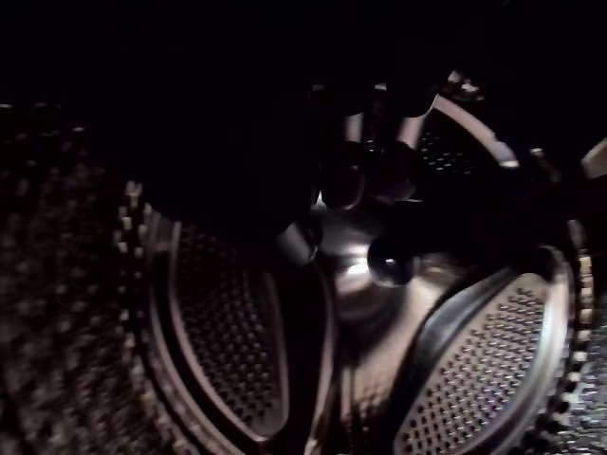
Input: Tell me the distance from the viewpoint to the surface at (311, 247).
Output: 0.090 m
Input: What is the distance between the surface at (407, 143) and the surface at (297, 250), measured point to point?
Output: 0.085 m
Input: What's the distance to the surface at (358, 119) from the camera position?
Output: 0.119 m
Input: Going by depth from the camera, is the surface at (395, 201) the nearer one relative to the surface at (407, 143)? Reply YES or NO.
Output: NO
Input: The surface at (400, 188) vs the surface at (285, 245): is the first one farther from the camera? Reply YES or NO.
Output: YES
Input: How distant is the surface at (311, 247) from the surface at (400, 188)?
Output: 0.071 m
